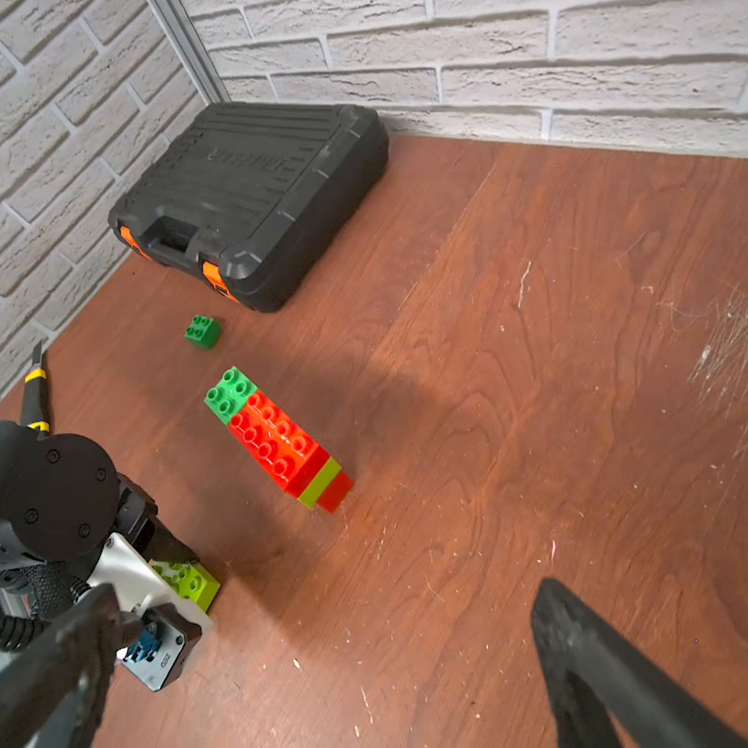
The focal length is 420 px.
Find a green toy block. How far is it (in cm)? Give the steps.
Location: (226, 398)
Endpoints: (213, 412), (246, 377)
Span in the image = sqrt((246 - 213)**2 + (412 - 377)**2) = 48 px
Actual span ~ 3.0 cm
Depth = focal length * actual span / span in the image = 420 * 3.0 / 48 = 26.2 cm
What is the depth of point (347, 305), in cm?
46.7
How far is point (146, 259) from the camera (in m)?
0.68
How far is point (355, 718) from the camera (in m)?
0.28
